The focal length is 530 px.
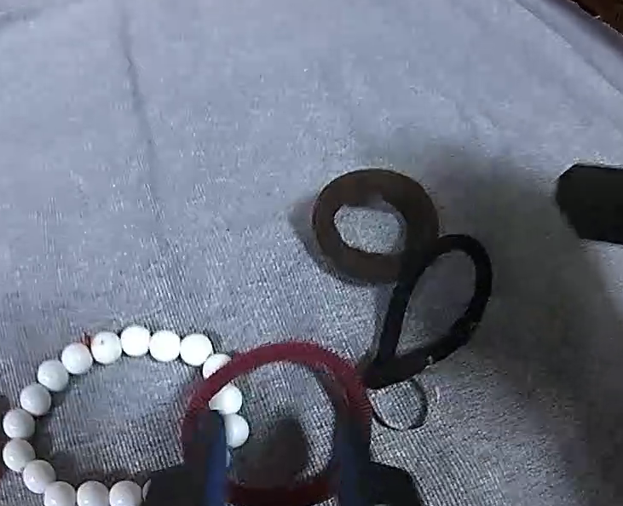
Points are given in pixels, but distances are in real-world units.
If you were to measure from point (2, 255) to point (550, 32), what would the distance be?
0.42 m

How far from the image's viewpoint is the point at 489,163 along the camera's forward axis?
0.800ft

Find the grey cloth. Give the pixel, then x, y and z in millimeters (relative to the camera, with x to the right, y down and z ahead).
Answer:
[121, 151], at (-84, -46, 220)

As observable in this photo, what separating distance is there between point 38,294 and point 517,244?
18.9 centimetres

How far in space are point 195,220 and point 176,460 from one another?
92mm

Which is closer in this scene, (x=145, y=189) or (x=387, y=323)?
(x=387, y=323)

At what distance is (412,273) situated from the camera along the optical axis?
0.18 m

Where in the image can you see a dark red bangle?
[297, 353]

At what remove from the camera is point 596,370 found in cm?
17.3

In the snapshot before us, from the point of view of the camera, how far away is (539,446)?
5.93 inches

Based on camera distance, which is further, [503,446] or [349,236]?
[349,236]

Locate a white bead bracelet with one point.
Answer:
(70, 432)

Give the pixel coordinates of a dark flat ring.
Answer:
(377, 225)

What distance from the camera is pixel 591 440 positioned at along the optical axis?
6.04 inches

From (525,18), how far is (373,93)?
0.22 metres

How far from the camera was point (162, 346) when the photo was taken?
0.15 metres

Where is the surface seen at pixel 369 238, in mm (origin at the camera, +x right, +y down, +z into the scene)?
(22, -6, 196)

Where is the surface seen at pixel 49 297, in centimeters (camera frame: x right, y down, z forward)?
(-9.1, 1.5, 16.6)

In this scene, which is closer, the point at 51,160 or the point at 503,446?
the point at 503,446

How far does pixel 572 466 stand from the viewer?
0.482 feet

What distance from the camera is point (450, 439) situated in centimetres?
14.9
